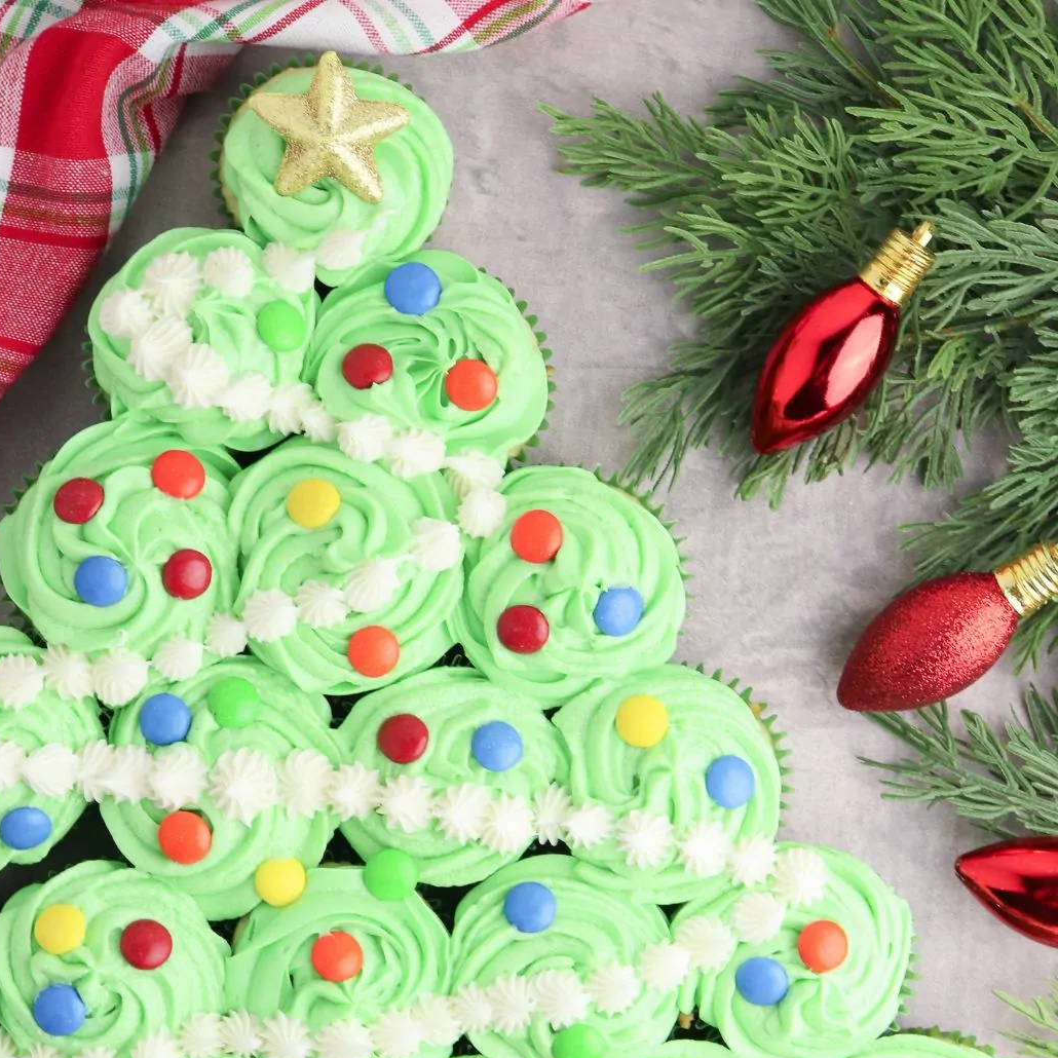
What would you say the width of the gold star cake topper is? A rough figure will do.

4 cm

What would you say the width of the green buttercream swirl at 337,557 is? A rough figure will do.

6 cm

What would you say the width of the cupcake at 221,782 is? A rough figure will do.

6 cm

Quick question, how long is the gold metal cap at 900,264? A rough figure will do.

2 cm

